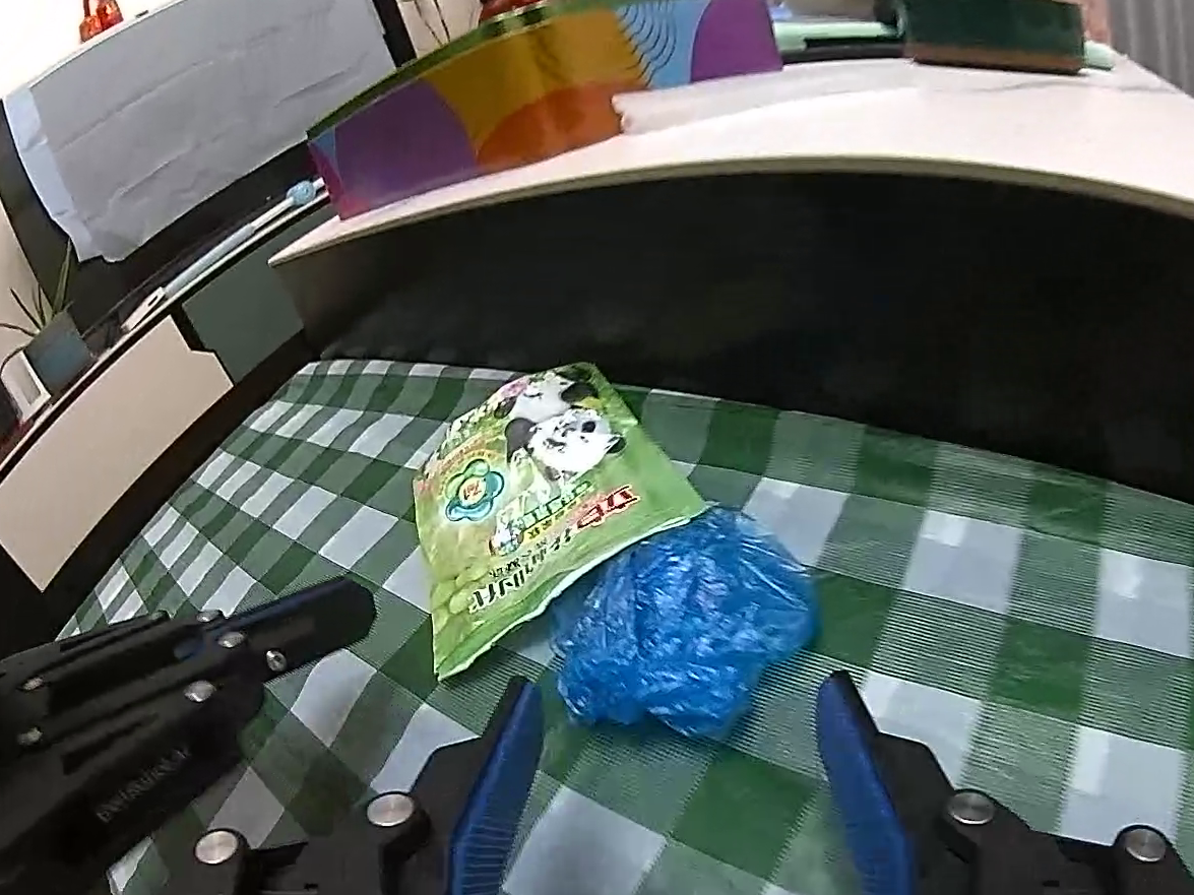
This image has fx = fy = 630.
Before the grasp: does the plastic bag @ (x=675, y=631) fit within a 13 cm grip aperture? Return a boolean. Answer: True
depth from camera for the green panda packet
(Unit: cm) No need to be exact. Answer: 21 cm.
